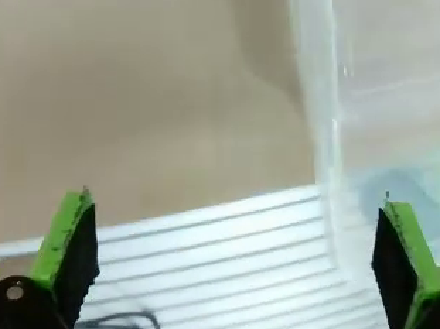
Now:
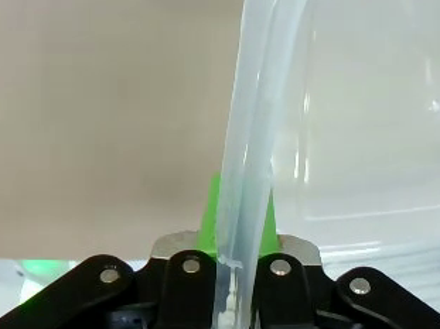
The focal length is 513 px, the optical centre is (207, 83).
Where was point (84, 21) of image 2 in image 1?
out of view
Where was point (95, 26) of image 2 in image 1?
out of view
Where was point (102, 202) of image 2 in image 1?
out of view
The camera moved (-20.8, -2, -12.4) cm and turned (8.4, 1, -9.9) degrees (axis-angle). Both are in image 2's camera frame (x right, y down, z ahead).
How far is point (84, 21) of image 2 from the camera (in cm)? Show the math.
Match in image 1: out of view, so can't triangulate
Depth ≈ 33.0 cm
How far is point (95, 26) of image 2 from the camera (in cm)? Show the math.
Match in image 1: out of view, so can't triangulate
Depth ≈ 33.2 cm
